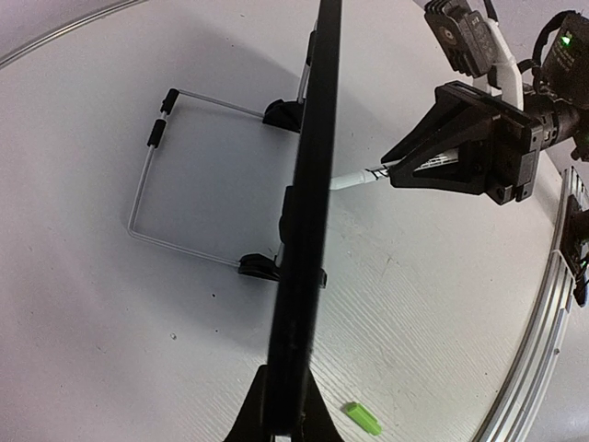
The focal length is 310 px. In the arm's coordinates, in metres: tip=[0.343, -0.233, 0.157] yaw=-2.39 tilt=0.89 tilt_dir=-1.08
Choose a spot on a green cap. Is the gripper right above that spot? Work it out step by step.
Green cap: at (354, 410)
Spot straight below the gripper: (227, 354)
Error right in the picture ≈ 0.111 m
Error up in the picture ≈ -0.054 m
Picture right, in the arm's axes = (cos(yaw), sin(yaw)) = (cos(-2.39), sin(-2.39)) = (-0.731, -0.683)
Picture up, in the arm's axes = (-sin(yaw), cos(yaw)) = (0.683, -0.731)
Move = error right * picture right + error up * picture up = 0.111 * (-0.731, -0.683) + (-0.054) * (0.683, -0.731) = (-0.118, -0.036) m
New position = tip + move = (0.343, -0.233) + (-0.118, -0.036) = (0.225, -0.269) m
Distance to move = sqrt((-0.118)^2 + (-0.036)^2) = 0.123 m
Lined up (within 0.02 m)? 0.123 >= 0.02, so no
